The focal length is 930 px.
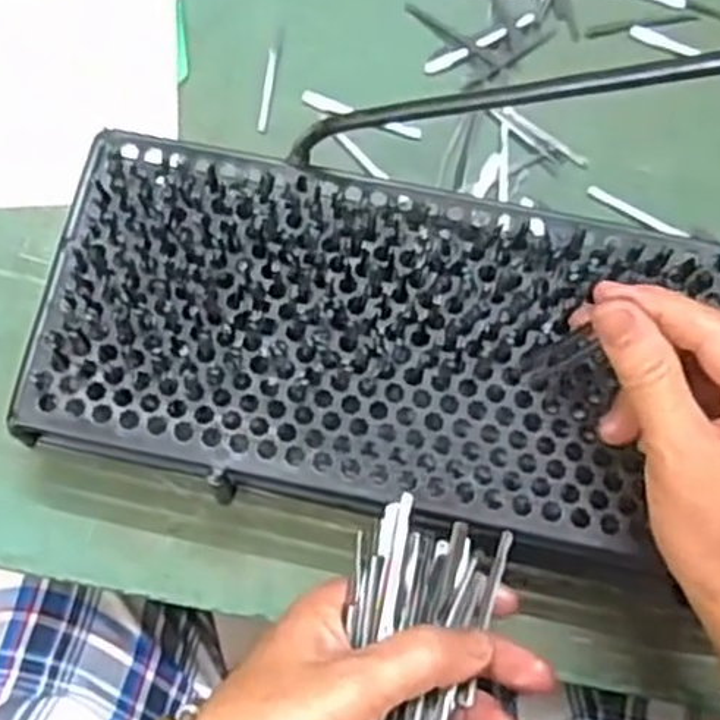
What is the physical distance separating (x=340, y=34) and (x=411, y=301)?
0.201 meters

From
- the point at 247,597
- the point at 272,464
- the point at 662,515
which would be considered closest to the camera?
the point at 662,515

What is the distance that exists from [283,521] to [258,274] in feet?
0.397

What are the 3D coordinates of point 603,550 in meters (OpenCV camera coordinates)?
(0.096, 0.075, 0.380)

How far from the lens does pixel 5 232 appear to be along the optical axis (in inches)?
18.72

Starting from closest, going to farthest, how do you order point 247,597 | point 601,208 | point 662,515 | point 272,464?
point 662,515
point 272,464
point 247,597
point 601,208

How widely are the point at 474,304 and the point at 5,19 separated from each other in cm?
31.7

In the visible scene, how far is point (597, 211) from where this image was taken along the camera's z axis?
50.0cm

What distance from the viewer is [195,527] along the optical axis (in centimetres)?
43.8

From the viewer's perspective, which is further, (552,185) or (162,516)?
(552,185)

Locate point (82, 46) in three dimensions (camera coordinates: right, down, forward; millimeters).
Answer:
(-157, -178, 508)

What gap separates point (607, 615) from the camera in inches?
17.49

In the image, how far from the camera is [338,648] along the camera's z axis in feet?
1.098

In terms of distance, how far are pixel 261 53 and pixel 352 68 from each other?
5.2 centimetres

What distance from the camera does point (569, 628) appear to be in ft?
1.447

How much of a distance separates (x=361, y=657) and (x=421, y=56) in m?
0.333

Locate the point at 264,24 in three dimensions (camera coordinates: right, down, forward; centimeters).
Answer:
(-5.5, -19.2, 51.9)

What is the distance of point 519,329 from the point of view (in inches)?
15.81

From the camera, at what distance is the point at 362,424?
0.390 m

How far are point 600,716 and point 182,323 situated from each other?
0.927 feet

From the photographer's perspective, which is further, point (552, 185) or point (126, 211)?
point (552, 185)

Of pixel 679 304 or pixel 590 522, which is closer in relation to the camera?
pixel 679 304

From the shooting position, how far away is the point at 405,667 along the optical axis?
0.324m
